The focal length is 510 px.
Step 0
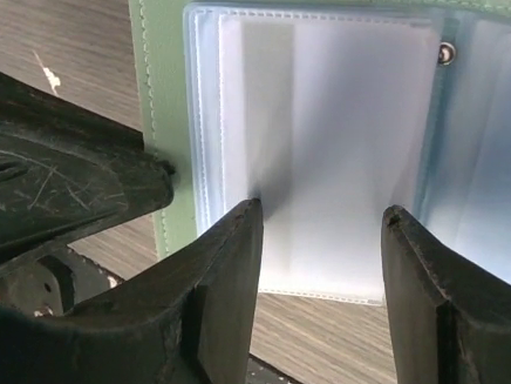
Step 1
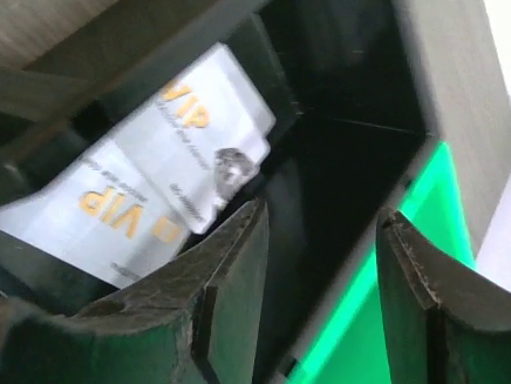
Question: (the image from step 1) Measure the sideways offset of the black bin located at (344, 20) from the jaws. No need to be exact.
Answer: right: 1 cm

